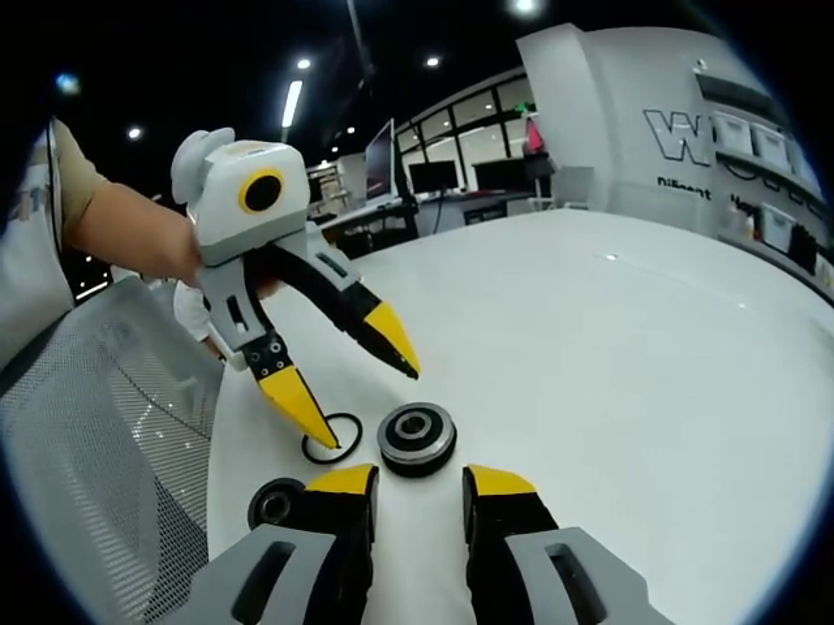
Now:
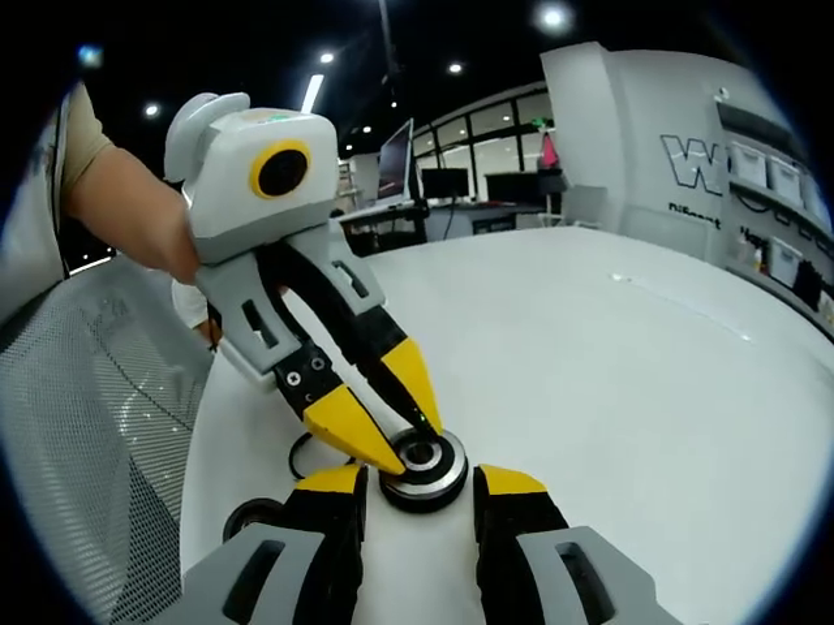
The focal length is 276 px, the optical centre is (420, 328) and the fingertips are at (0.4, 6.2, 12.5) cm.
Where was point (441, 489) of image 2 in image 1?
[430, 454]
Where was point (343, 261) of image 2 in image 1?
[324, 252]
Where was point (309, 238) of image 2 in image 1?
[293, 240]
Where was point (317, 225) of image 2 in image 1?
[298, 230]
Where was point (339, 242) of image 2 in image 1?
[317, 239]
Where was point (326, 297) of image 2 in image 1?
[314, 282]
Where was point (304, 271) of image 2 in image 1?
[293, 265]
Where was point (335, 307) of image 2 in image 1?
[323, 289]
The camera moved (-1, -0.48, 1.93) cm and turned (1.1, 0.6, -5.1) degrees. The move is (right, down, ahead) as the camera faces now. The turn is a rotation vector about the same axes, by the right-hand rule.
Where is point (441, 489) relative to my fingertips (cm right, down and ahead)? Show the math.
Same point in image 1: (430, 454)
Lens distortion: too large to triangulate
Estimated depth ≈ 10.3 cm
Right of the camera ≈ 0.9 cm
Down from the camera ≈ 6.9 cm
From the fingertips = (right, down, depth) − fingertips = (0.9, 6.9, 10.3) − (0.4, 6.2, 12.5) = (0.5, 0.7, -2.2) cm
Would the fingertips close on that exact spot? yes
